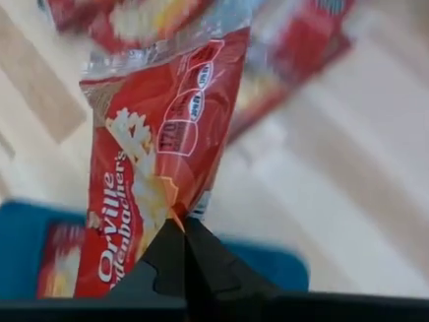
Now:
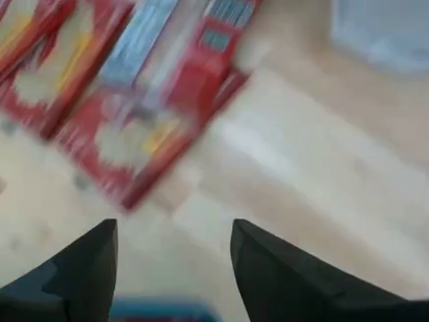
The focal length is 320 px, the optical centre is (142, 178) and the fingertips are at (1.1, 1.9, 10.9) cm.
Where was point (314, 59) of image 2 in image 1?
[422, 38]
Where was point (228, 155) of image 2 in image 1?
[317, 116]
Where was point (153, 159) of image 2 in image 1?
[247, 109]
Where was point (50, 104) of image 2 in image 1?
[147, 42]
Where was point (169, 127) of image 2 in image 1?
[267, 81]
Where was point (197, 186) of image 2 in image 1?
[281, 142]
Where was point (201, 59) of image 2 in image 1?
[314, 18]
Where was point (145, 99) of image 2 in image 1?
[250, 51]
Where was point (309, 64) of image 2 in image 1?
[415, 42]
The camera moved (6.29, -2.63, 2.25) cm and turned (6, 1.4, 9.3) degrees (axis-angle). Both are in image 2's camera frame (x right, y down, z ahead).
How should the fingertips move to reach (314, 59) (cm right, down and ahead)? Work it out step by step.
Same point in image 1: (422, 38)
Lens distortion: small
With the camera's turn undone = (422, 38) rotated by (-6, -1.4, -9.3) degrees = (375, 39)
Parallax in x = 375 - 314 = 61 px
Pixels from centre = 375 - 142 = 233 px
Depth = (focal length * move right - pixels from centre * move ahead) / parallax = (320 * 6.29 - 233 * 2.25) / 61 = (2012.8 - 524.25) / 61 = 1488.55 / 61 = 24.4 cm
Right of the camera ≈ 13.2 cm
Down from the camera ≈ -9.2 cm
Offset = (right, down, depth) - fingertips = (13.2, -9.2, 24.4) - (1.1, 1.9, 10.9) = (12.1, -11.1, 13.5) cm
Is that point where the fingertips would close? no
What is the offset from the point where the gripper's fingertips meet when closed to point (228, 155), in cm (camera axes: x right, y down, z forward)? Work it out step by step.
Same point in image 1: (317, 116)
Lens distortion: small
With the camera's turn undone = (317, 116) rotated by (-6, -1.4, -9.3) degrees = (295, 125)
Parallax in x = 295 - 228 = 67 px
Pixels from centre = 295 - 142 = 153 px
Depth = (focal length * move right - pixels from centre * move ahead) / parallax = (320 * 6.29 - 153 * 2.25) / 67 = (2012.8 - 344.25) / 67 = 1668.55 / 67 = 24.9 cm
Right of the camera = (x - centre x) * depth / focal length = (228 - 142) * 24.9 / 320 = 6.7 cm
Down from the camera = (y - centre y) * depth / focal length = (155 - 178) * 24.9 / 320 = -1.8 cm
Offset = (right, down, depth) - fingertips = (6.7, -1.8, 24.9) - (1.1, 1.9, 10.9) = (5.6, -3.7, 14.0) cm
Is that point where the fingertips would close? no
